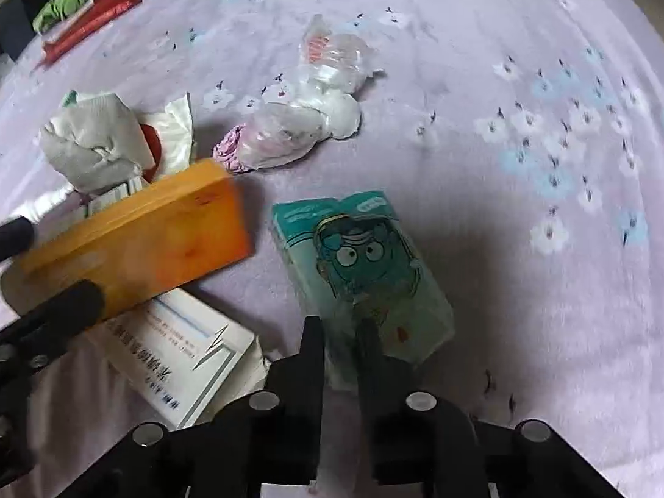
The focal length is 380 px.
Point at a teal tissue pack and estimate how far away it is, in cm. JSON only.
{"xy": [353, 266], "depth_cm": 12.4}
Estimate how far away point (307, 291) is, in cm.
12.3
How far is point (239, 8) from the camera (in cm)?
29.9
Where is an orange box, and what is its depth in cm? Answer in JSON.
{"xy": [180, 230], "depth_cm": 15.0}
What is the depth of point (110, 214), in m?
0.139
